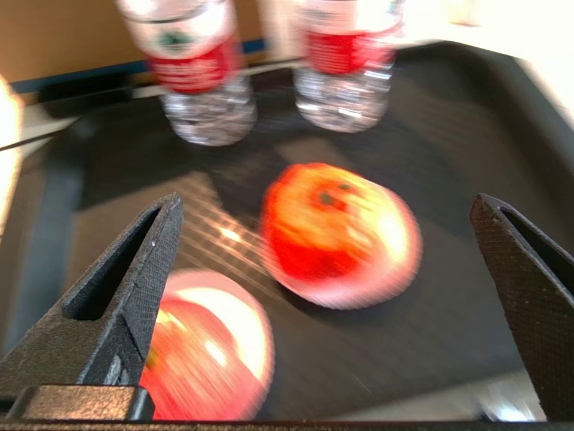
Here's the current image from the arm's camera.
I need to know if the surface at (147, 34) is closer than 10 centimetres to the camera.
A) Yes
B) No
B) No

